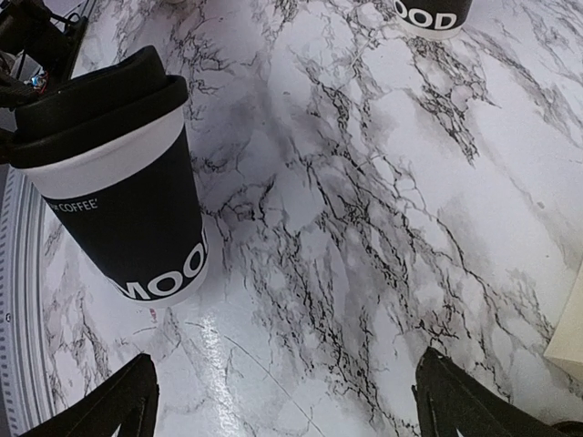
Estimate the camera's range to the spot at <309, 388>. 16.4 centimeters.
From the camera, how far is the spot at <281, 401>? Looks like 16.5 centimeters.
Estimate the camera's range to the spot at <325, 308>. That's 17.6 centimeters.
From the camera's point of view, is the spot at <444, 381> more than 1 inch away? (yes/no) yes
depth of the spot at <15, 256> It's 27.1 centimeters away.
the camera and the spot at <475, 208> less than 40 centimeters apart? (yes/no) yes
